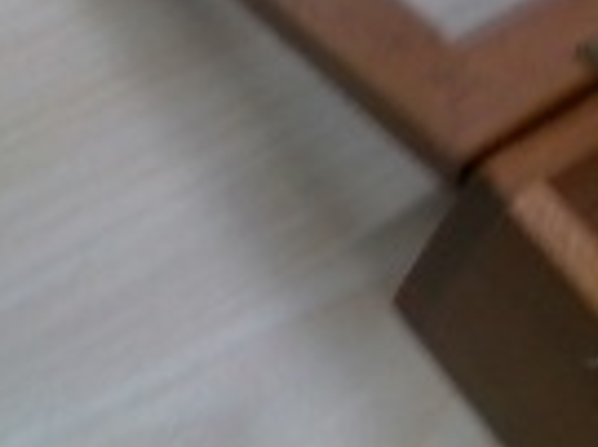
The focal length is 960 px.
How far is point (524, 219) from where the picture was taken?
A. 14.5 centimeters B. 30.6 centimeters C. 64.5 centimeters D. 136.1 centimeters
A
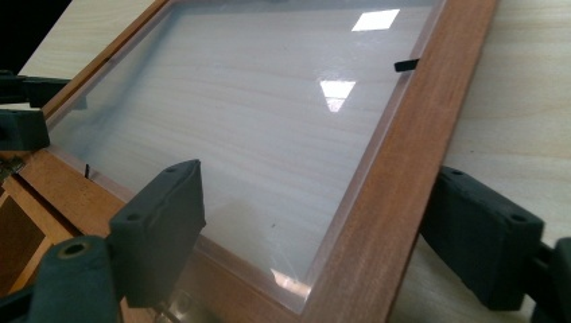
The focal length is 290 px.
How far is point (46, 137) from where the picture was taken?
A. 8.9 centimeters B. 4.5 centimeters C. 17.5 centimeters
C
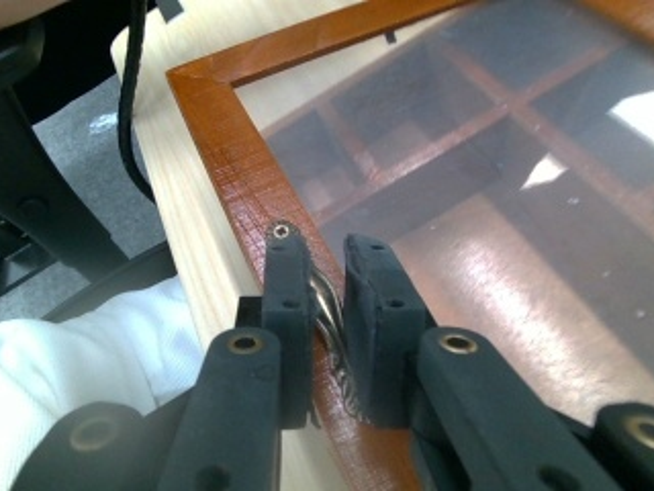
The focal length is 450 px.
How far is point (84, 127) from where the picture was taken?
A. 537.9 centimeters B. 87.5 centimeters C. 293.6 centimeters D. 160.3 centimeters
D
